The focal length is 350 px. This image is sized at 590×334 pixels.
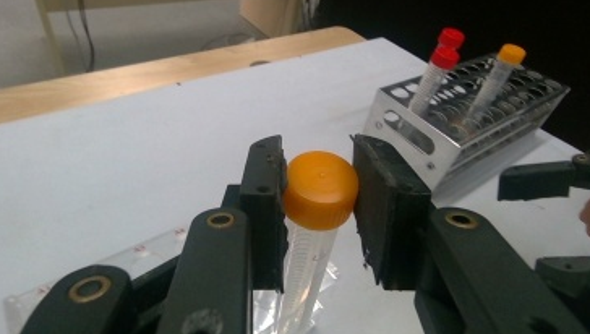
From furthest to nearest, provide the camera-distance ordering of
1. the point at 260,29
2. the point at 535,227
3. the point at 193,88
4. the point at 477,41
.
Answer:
the point at 260,29 → the point at 477,41 → the point at 193,88 → the point at 535,227

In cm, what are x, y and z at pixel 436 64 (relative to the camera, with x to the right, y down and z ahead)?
(12.4, -9.0, 31.0)

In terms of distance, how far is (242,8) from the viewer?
7.515 ft

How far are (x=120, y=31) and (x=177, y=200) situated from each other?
6.401 feet

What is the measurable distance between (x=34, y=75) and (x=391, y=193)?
1909 millimetres

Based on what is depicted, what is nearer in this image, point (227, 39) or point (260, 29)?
point (227, 39)

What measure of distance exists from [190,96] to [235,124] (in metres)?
0.074

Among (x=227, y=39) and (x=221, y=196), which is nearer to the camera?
(x=221, y=196)

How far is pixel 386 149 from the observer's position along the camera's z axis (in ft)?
0.324

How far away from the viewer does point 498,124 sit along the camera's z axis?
13.81 inches

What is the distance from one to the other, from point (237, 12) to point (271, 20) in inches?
17.57

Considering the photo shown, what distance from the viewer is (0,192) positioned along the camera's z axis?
284mm

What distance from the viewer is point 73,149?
33.1 centimetres

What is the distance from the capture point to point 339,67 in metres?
0.537

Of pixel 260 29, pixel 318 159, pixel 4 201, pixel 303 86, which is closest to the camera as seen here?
pixel 318 159

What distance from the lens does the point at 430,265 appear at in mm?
76

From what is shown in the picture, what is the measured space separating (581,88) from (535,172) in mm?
838

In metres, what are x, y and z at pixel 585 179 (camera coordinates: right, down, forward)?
(0.172, 0.007, 0.214)

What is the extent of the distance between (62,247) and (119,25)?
6.773 feet

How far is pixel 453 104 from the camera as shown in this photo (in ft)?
1.187

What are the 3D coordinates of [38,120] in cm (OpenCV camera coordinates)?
(-26.7, -4.8, 35.1)

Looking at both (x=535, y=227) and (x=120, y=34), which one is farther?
(x=120, y=34)

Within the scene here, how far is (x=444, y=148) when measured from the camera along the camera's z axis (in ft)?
1.063
